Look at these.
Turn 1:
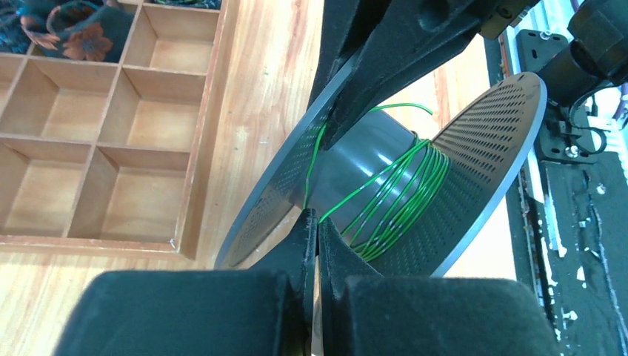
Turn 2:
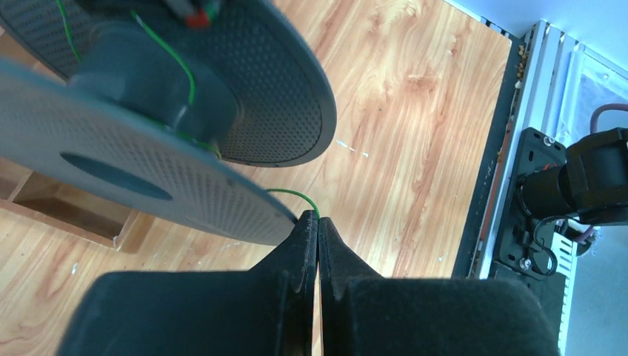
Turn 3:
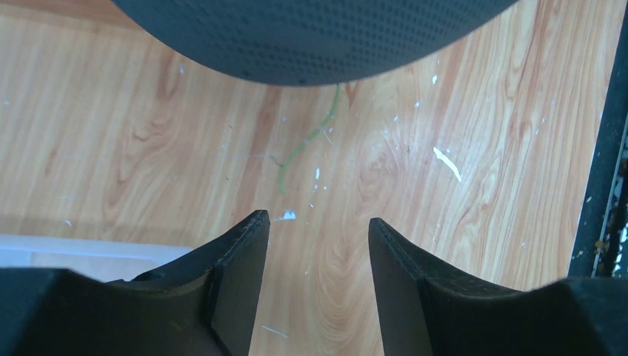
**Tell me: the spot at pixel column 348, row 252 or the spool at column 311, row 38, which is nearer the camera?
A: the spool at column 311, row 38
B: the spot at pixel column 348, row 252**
A: the spool at column 311, row 38

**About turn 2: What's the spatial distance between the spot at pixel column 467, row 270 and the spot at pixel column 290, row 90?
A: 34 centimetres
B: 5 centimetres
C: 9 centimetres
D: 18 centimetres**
A: 34 centimetres

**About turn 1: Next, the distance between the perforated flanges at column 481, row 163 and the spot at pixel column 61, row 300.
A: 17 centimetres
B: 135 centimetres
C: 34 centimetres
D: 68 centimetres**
C: 34 centimetres

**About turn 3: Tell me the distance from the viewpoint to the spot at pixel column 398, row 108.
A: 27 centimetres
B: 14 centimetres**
A: 27 centimetres

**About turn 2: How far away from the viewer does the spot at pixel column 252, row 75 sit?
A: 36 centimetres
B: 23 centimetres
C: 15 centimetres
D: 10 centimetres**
C: 15 centimetres

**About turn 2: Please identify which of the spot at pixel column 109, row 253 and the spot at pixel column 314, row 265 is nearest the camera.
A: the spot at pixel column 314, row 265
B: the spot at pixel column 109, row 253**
A: the spot at pixel column 314, row 265

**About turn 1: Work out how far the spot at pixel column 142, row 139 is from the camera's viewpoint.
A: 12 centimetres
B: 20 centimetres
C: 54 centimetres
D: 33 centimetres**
D: 33 centimetres

